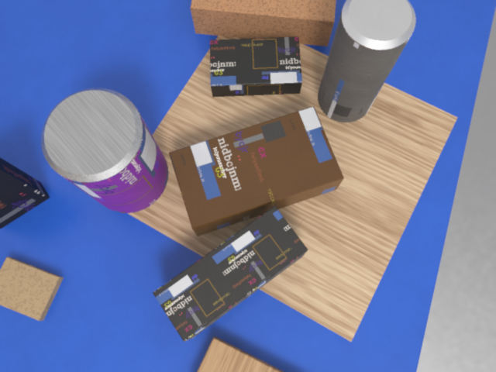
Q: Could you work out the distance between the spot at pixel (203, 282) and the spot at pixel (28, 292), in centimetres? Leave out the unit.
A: 16
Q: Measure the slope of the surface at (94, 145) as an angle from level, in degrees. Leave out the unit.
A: 0
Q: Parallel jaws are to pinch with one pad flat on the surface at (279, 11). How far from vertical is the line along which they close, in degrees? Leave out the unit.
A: 1
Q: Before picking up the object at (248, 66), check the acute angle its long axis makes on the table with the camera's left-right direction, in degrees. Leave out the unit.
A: 2
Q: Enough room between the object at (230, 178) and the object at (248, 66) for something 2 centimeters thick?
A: Yes
